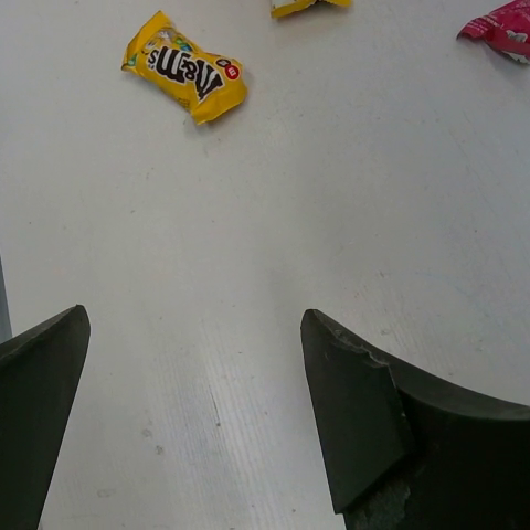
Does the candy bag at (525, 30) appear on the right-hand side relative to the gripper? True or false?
true
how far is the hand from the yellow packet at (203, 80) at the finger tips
25.9 cm
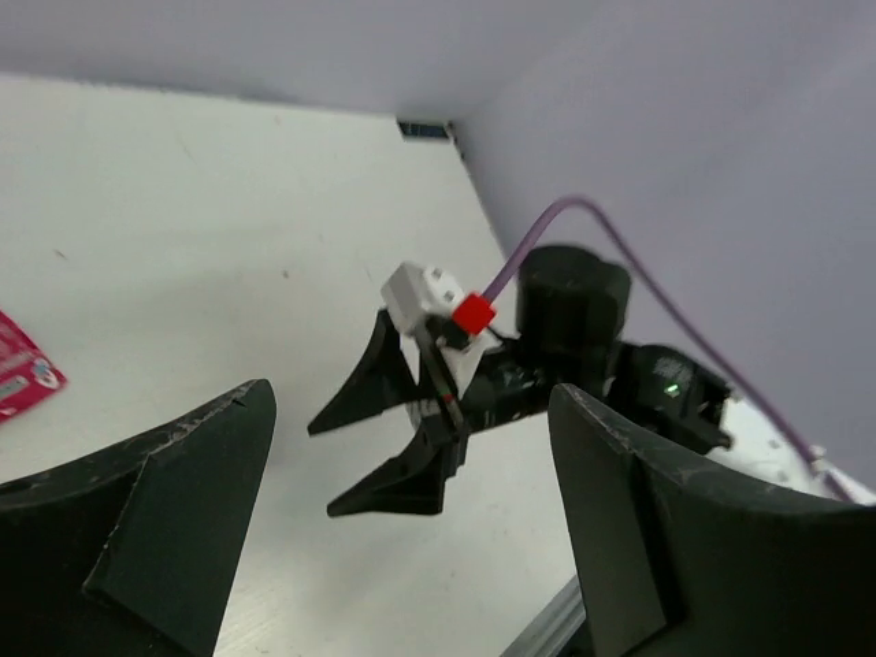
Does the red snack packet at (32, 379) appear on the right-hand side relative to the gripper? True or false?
false
